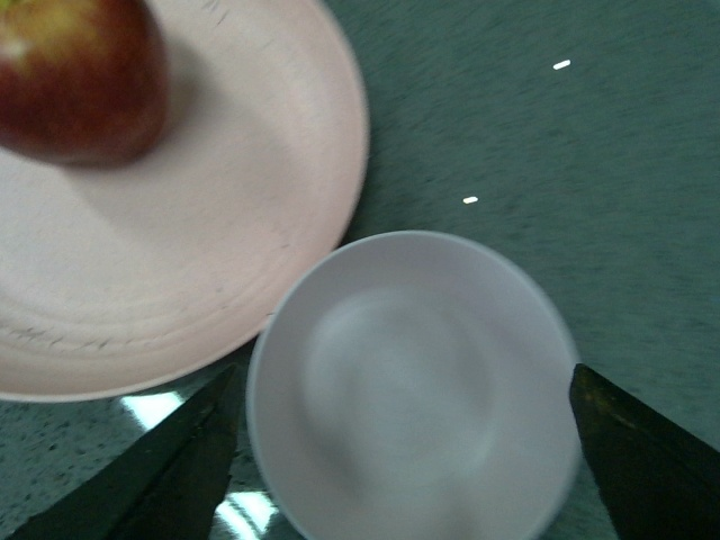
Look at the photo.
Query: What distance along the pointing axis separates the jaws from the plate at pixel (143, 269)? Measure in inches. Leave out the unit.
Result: 4.0
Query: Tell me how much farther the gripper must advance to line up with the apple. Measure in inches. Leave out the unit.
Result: 3.7
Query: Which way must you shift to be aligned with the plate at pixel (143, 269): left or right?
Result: left
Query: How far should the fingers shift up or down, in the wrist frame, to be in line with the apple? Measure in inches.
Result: 2.2 up
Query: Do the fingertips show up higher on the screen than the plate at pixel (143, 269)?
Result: no
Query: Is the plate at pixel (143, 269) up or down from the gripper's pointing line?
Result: down
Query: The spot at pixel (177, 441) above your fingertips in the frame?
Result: no
